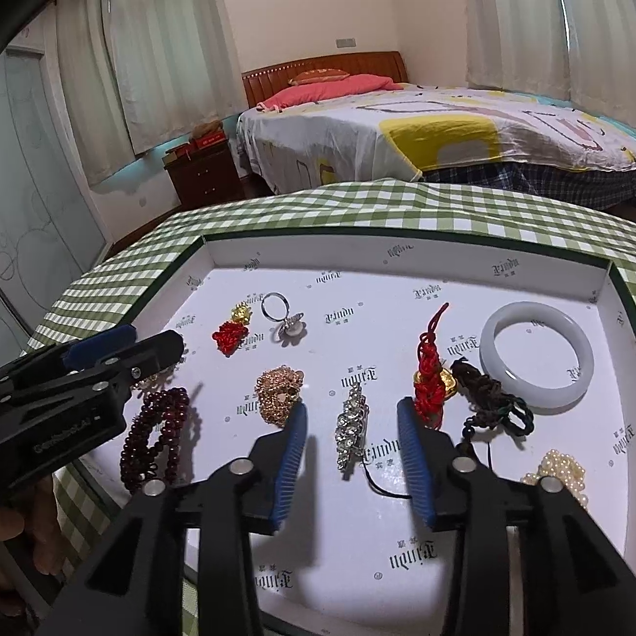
gripper aperture needed for the crystal clip at (352, 426) (inches)? Answer in a sentence.
Width-wise, the crystal clip at (352, 426) comes in at 0.6 inches.
How far off is the red knot charm at (429, 372) from whoever took this picture (inches)? Answer in a sentence.
The depth of the red knot charm at (429, 372) is 5.2 inches.
What distance is the crystal clip at (352, 426) from the camera at (inches)? Answer in a sentence.
Seen from the camera, the crystal clip at (352, 426) lies at a depth of 5.1 inches.
